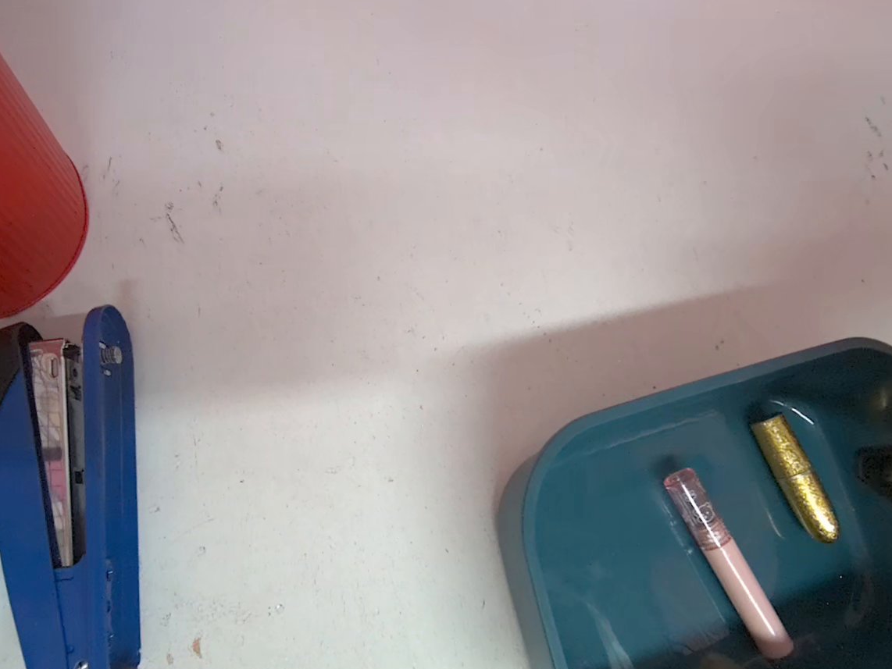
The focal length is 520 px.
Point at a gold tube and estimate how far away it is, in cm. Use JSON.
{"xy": [782, 449], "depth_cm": 29.8}
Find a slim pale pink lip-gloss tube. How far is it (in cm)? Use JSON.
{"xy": [719, 546], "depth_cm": 28.5}
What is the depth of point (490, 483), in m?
0.28
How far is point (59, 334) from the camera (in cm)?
25.7
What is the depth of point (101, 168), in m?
0.28
